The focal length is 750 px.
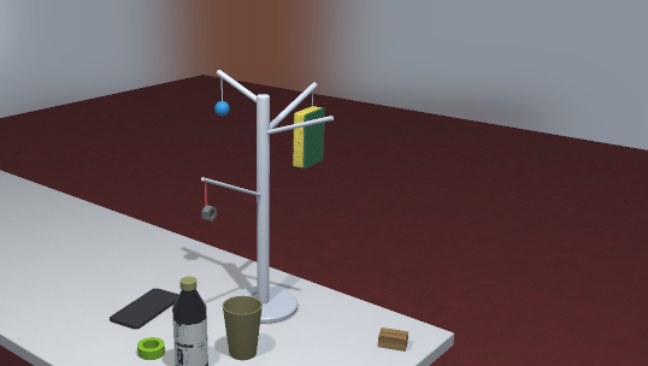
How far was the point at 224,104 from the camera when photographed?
1490mm

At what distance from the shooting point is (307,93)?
1.565 metres

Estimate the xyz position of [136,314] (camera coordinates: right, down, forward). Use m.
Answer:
(-0.385, 0.271, 1.517)

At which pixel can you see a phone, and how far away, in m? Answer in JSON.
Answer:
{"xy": [145, 308], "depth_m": 1.542}

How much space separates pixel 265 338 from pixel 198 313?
0.214 meters

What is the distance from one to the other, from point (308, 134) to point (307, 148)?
30mm

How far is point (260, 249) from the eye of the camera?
1.531 m

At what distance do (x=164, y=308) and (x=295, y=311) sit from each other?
0.904ft

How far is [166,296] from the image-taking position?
159.7 cm

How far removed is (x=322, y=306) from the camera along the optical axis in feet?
5.253

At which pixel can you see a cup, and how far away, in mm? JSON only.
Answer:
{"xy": [242, 325], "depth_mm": 1355}

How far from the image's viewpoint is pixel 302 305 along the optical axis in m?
1.603

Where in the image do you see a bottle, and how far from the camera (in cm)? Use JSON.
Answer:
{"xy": [189, 329], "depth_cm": 129.7}

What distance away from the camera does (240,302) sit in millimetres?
1413

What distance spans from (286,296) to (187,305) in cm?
35.3

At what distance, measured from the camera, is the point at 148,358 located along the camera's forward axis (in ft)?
4.500

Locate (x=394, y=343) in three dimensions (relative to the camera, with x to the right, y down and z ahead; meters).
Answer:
(0.134, 0.306, 1.443)
